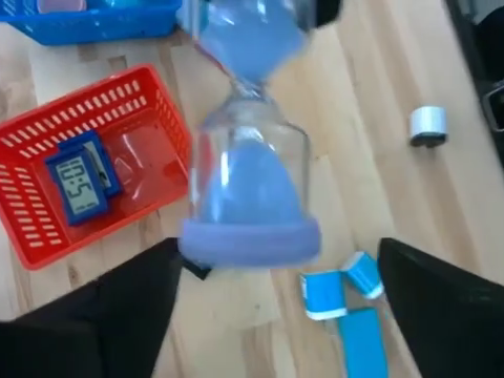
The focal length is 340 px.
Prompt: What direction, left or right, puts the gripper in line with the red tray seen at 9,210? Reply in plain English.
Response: Easy: left.

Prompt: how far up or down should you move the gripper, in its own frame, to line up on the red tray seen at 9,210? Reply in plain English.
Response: The up/down move of the end effector in its own frame that lines it up with the red tray seen at 9,210 is 43 mm down.

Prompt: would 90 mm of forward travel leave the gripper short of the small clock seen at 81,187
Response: Yes

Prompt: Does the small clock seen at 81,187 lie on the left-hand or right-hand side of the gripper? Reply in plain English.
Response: Confirmed: left.

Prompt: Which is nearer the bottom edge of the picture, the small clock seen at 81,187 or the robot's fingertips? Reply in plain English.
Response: The robot's fingertips are closer to the bottom edge than the small clock seen at 81,187.

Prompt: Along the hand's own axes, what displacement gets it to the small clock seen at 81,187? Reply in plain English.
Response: The gripper should go 154 mm left, 37 mm down and 168 mm forward.

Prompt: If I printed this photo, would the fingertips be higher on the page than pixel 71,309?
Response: Yes.

